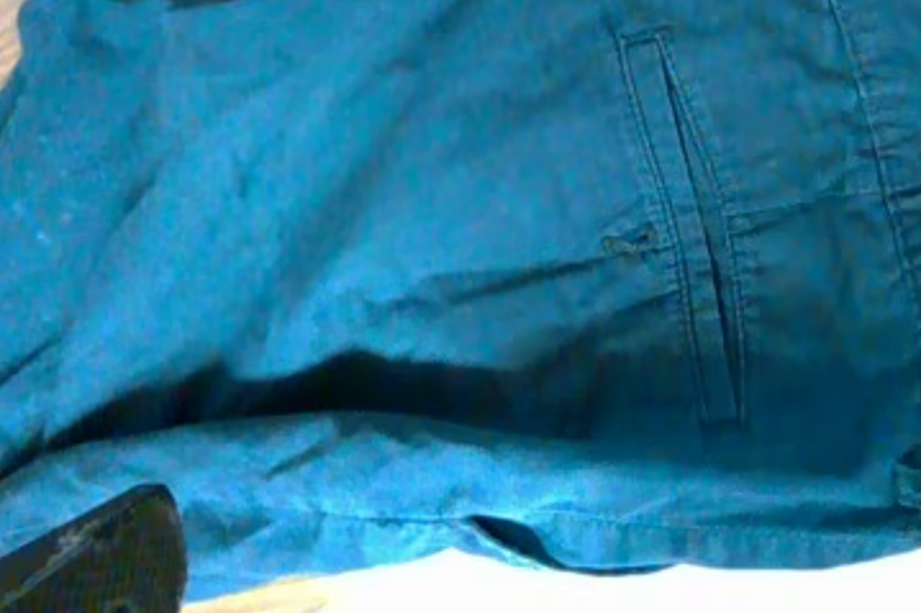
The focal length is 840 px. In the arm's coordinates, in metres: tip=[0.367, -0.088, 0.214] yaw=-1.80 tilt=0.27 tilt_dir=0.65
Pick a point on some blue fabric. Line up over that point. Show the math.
Blue fabric: pixel (483, 247)
Where the gripper would land: (718, 195)
Offset right in the image ≈ -0.088 m
Offset up in the image ≈ -0.024 m
Image right, in the arm's axes = (cos(yaw), sin(yaw)) = (cos(-1.80), sin(-1.80)) = (-0.227, -0.974)
Image up, in the arm's axes = (-sin(yaw), cos(yaw)) = (0.974, -0.227)
Move = offset right × image right + offset up × image up = -0.088 × (-0.227, -0.974) + (-0.024) × (0.974, -0.227) = (-0.003, 0.091) m
Target = tip + move = (0.367, -0.088) + (-0.003, 0.091) = (0.364, 0.003) m
Distance to move = √((-0.003)² + 0.091²) = 0.091 m
Lined up already (within 0.02 m)? 0.091 ≥ 0.02, so no
